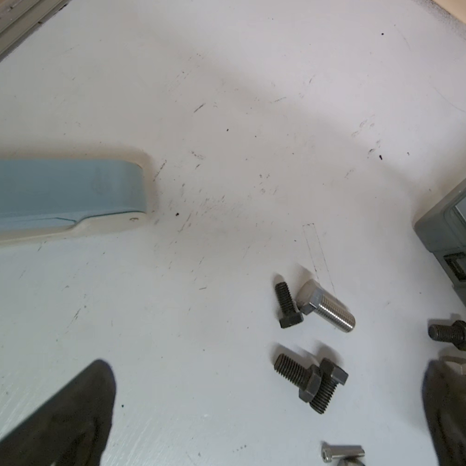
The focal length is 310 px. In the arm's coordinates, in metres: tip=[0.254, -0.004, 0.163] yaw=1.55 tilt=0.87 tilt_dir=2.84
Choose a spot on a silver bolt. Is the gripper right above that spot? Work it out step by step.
Silver bolt: at (313, 300)
Where the gripper would land: (201, 348)
Offset right in the picture ~ 0.080 m
Offset up in the picture ~ 0.033 m
Picture right, in the arm's axes = (cos(yaw), sin(yaw)) = (cos(1.55), sin(1.55)) = (0.021, 1.000)
Picture up, in the arm's axes = (-sin(yaw), cos(yaw)) = (-1.000, 0.021)
Move = offset right * picture right + offset up * picture up = 0.080 * (0.021, 1.000) + 0.033 * (-1.000, 0.021) = (-0.031, 0.081) m
New position = tip + move = (0.254, -0.004) + (-0.031, 0.081) = (0.223, 0.077) m
Distance to move = sqrt((-0.031)**2 + 0.081**2) = 0.087 m
Lined up (within 0.02 m)? 0.087 >= 0.02, so no
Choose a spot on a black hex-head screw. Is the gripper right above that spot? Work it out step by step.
Black hex-head screw: at (334, 377)
Where the gripper would land: (201, 348)
Offset right in the picture ~ 0.097 m
Offset up in the picture ~ -0.019 m
Picture right, in the arm's axes = (cos(yaw), sin(yaw)) = (cos(1.55), sin(1.55)) = (0.021, 1.000)
Picture up, in the arm's axes = (-sin(yaw), cos(yaw)) = (-1.000, 0.021)
Move = offset right * picture right + offset up * picture up = 0.097 * (0.021, 1.000) + (-0.019) * (-1.000, 0.021) = (0.021, 0.097) m
New position = tip + move = (0.254, -0.004) + (0.021, 0.097) = (0.275, 0.093) m
Distance to move = sqrt(0.021**2 + 0.097**2) = 0.099 m
Lined up (within 0.02 m)? 0.099 >= 0.02, so no
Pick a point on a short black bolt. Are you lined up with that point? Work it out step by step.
Short black bolt: at (458, 334)
Where the gripper would land: (201, 348)
Offset right in the picture ~ 0.225 m
Offset up in the picture ~ 0.007 m
Picture right, in the arm's axes = (cos(yaw), sin(yaw)) = (cos(1.55), sin(1.55)) = (0.021, 1.000)
Picture up, in the arm's axes = (-sin(yaw), cos(yaw)) = (-1.000, 0.021)
Move = offset right * picture right + offset up * picture up = 0.225 * (0.021, 1.000) + 0.007 * (-1.000, 0.021) = (-0.002, 0.225) m
New position = tip + move = (0.254, -0.004) + (-0.002, 0.225) = (0.252, 0.221) m
Distance to move = sqrt((-0.002)**2 + 0.225**2) = 0.225 m
Lined up (within 0.02 m)? 0.225 >= 0.02, so no
